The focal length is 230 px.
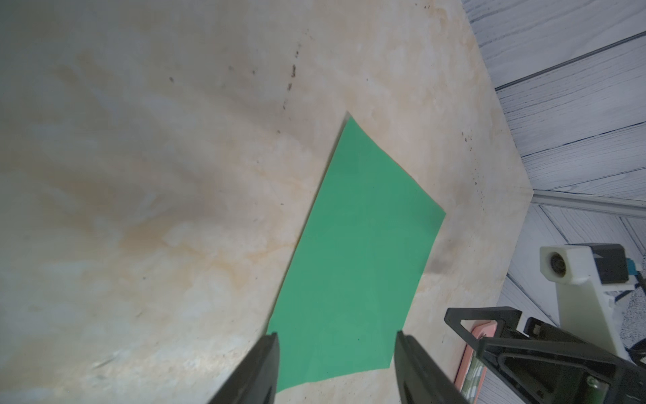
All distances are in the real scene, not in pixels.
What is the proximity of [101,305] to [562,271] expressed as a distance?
1.003 feet

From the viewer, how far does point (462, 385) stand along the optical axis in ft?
1.56

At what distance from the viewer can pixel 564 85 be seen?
0.979 ft

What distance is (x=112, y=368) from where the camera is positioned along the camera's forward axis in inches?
3.98

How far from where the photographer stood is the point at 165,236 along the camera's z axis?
0.10 metres

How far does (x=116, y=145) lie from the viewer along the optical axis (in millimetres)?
87

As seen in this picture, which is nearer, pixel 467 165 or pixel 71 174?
pixel 71 174

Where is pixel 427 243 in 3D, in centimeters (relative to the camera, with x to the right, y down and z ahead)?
(11.9, 3.7, 27.3)

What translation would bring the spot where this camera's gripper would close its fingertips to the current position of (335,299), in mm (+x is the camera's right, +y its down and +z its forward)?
(6, 18, 93)

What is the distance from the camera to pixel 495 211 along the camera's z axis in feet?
1.36

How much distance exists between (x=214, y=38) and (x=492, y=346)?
0.796ft

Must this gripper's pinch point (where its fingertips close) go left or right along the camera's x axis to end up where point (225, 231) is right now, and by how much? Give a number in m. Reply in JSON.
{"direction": "left", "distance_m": 0.055}

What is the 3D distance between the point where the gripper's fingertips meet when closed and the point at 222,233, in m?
0.07

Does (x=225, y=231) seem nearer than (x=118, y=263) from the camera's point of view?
No

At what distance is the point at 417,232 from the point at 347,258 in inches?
4.14

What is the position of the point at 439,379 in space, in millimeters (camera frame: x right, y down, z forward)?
(33, 46, 66)

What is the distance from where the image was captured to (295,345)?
17.0 cm

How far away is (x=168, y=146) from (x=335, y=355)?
0.20 meters

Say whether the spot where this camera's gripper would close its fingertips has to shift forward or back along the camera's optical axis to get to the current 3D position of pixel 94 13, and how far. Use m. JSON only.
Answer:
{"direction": "back", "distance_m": 0.018}

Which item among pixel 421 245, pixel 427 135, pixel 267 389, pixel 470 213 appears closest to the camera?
pixel 267 389

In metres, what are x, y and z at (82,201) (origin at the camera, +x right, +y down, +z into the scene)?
(-0.093, -0.003, 0.085)

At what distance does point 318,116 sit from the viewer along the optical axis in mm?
142

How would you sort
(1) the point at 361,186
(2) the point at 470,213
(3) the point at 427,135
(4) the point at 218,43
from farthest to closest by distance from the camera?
(2) the point at 470,213 → (3) the point at 427,135 → (1) the point at 361,186 → (4) the point at 218,43

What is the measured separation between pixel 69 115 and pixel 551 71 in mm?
442

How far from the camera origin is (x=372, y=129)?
0.17m

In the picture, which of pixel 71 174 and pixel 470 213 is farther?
pixel 470 213

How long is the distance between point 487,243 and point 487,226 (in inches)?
1.58
